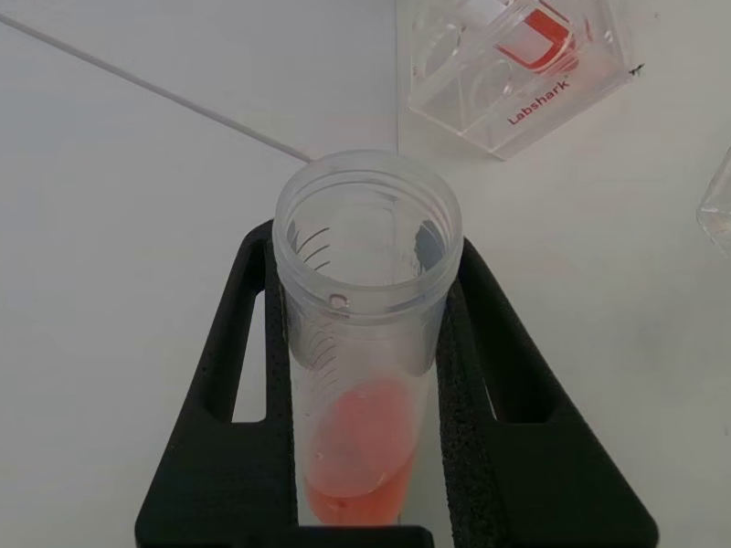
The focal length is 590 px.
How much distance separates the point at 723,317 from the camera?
24.6 cm

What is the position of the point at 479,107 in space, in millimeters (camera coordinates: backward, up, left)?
(-325, 90, -61)

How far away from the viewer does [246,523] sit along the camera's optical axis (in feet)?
0.216

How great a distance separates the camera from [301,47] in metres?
0.430

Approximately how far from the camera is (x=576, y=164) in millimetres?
329

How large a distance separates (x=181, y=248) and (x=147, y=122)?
79mm

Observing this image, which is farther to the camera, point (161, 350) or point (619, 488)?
point (161, 350)

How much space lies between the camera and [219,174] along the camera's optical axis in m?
0.349

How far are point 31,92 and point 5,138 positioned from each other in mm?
32

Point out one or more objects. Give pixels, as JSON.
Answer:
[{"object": "clear test tube", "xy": [365, 323]}]

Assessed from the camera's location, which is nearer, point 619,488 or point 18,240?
point 619,488

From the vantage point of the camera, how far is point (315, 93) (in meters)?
0.423

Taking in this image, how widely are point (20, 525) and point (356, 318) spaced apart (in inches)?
8.18

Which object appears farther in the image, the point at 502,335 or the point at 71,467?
the point at 71,467

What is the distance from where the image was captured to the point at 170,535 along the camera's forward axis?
0.064 metres

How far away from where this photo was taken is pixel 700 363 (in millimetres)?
248

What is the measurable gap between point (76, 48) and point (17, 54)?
0.106ft

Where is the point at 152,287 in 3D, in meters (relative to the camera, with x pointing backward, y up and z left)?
(-0.297, -0.007, 0.111)
